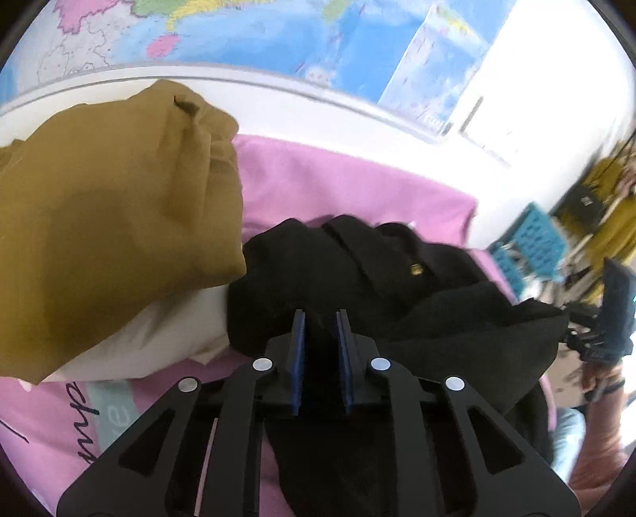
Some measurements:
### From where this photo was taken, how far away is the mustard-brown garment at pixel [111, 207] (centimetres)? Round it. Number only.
8

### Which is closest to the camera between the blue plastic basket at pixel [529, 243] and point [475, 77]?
point [475, 77]

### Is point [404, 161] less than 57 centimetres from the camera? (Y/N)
Y

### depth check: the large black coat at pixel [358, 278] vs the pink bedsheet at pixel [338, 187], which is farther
pink bedsheet

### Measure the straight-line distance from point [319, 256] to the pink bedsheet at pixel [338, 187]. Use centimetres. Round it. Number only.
14

